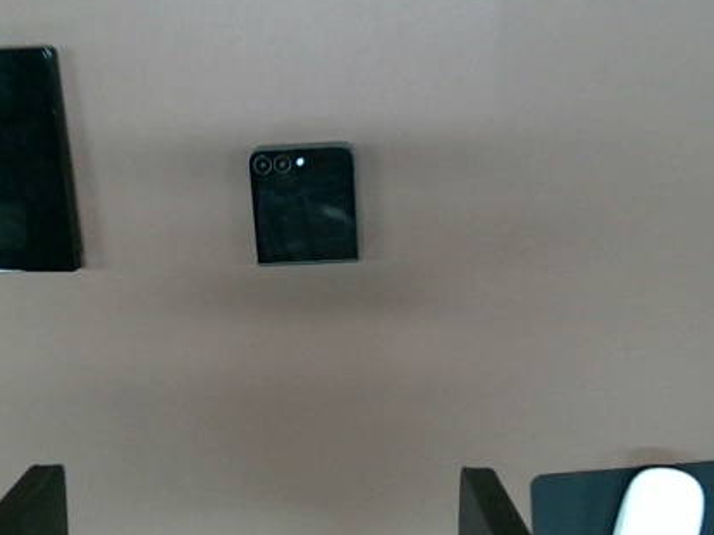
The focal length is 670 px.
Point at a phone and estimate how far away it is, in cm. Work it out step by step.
Pixel: (9, 95)
Opposite edges: (2, 49), (31, 271)
Size in pixels = √((31 - 2)² + (271 - 49)²) = 224 px
Physical size ≈ 15.7 cm
Distance from the camera = focal length × physical size / size in pixels = 670 × 15.7 / 224 = 47.0 cm
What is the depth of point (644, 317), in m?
0.484
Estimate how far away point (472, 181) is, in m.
0.461
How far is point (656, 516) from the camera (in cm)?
50.5
